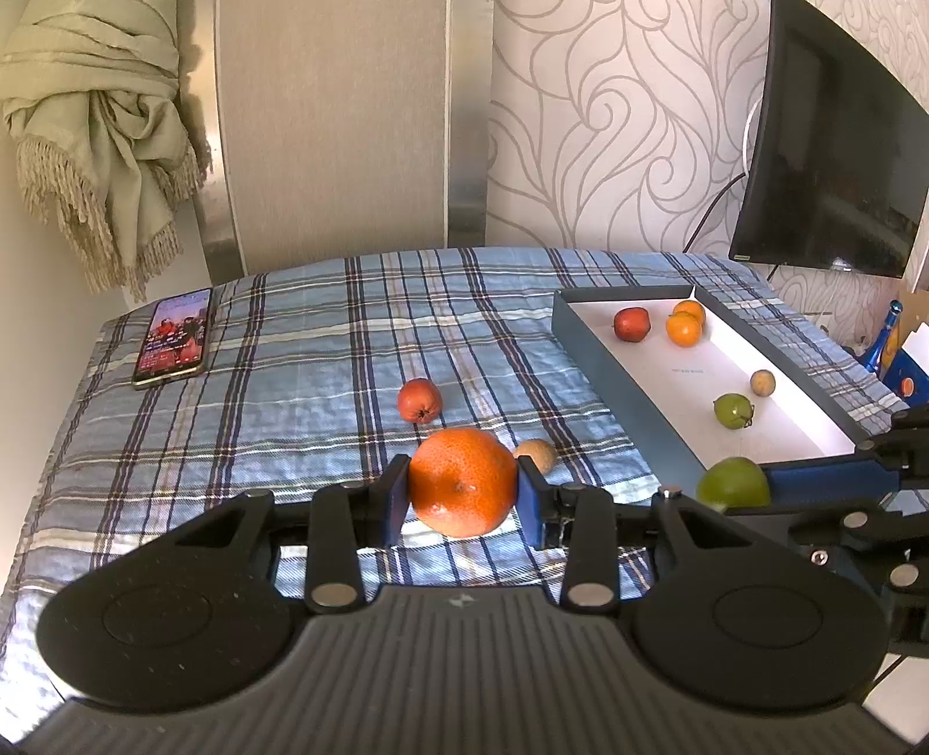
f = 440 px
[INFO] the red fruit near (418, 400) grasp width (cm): 3.0
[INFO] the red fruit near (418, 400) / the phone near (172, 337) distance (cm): 27.9
